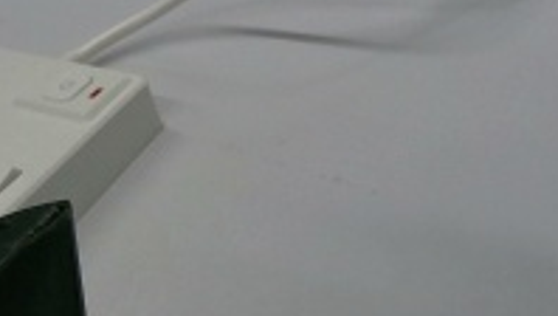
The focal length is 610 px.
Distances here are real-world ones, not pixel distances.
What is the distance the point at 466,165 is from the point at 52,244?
0.168 m

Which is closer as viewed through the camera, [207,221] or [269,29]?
[207,221]

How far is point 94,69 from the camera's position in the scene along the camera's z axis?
9.90 inches

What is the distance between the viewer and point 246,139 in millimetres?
248

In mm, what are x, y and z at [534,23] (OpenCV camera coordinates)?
(122, -64, 287)

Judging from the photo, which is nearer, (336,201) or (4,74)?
(336,201)

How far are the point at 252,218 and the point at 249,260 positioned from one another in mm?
19

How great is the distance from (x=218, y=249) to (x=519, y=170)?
4.33 inches

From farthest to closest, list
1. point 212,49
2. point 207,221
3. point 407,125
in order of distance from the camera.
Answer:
point 212,49 → point 407,125 → point 207,221

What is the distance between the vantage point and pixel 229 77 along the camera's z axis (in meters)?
0.283

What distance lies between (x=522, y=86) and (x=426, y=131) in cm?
5.0

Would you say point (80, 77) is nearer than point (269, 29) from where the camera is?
Yes

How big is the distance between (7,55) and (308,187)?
147mm

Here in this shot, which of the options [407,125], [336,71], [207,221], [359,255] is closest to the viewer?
[359,255]

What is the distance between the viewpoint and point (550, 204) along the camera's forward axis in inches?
7.91

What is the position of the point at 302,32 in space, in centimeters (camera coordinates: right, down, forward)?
(1.2, -6.2, 30.6)

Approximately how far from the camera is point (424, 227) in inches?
7.92

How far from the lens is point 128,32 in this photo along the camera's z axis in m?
0.304

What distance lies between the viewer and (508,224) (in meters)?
0.197

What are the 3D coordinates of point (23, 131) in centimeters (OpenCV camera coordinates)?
(-9.2, -0.9, 22.7)

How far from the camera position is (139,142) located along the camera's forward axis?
248 mm

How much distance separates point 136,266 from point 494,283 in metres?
0.115

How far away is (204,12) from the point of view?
1.092 feet
